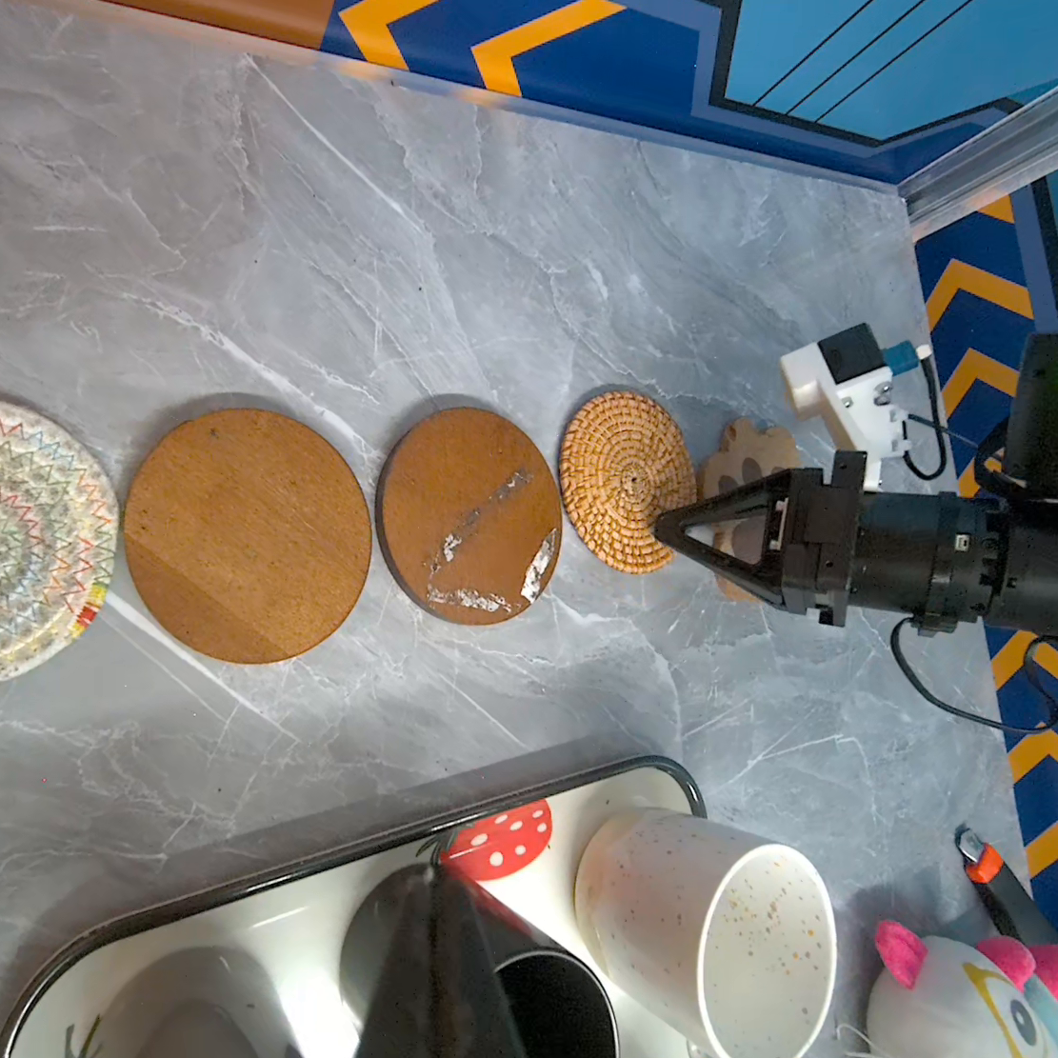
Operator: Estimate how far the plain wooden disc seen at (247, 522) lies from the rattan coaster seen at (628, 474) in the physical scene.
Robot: About 23.2 centimeters
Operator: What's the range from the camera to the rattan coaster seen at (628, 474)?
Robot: About 39.6 centimeters
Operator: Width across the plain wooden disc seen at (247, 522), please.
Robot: About 10.6 centimeters
